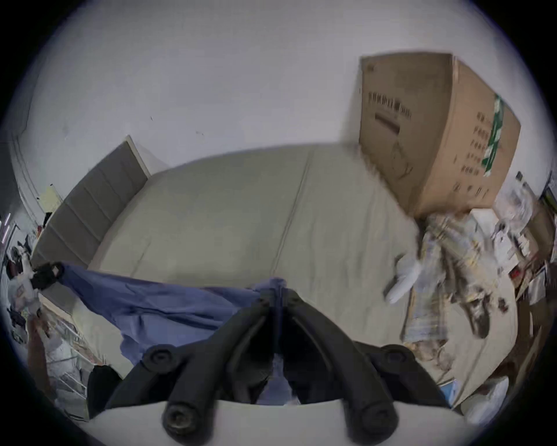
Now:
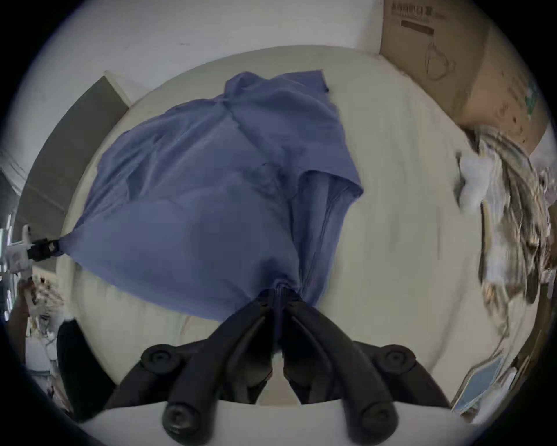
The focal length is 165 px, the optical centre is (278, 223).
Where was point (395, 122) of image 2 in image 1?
[351, 258]
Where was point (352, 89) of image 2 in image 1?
[327, 227]
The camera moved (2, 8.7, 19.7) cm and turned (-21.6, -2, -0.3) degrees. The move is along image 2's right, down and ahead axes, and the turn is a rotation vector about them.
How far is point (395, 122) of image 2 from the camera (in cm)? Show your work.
Same point in image 1: (351, 258)
Lens distortion: too large to triangulate
Depth ≈ 16.4 cm
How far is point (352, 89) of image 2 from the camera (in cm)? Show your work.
Same point in image 1: (327, 227)
Lens distortion: too large to triangulate
Depth ≈ 20.5 cm
